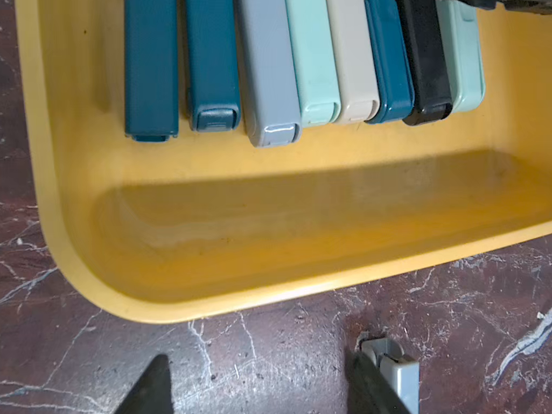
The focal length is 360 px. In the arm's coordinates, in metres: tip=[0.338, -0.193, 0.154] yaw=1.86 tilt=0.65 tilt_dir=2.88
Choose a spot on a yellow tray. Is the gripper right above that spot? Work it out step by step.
Yellow tray: at (197, 226)
Going straight down, the gripper lands at: (202, 300)
Error right in the image: about 0.012 m
Error up in the image: about 0.025 m
Image right, in the arm's axes = (cos(yaw), sin(yaw)) = (cos(1.86), sin(1.86)) = (-0.285, 0.958)
Image up, in the arm's axes = (-sin(yaw), cos(yaw)) = (-0.958, -0.285)
Move = error right * image right + error up * image up = 0.012 * (-0.285, 0.958) + 0.025 * (-0.958, -0.285) = (-0.027, 0.004) m
Goal = tip + move = (0.338, -0.193) + (-0.027, 0.004) = (0.311, -0.189) m
Length of the move = sqrt((-0.027)^2 + 0.004^2) = 0.027 m
Lined up (within 0.02 m)? 0.027 >= 0.02, so no
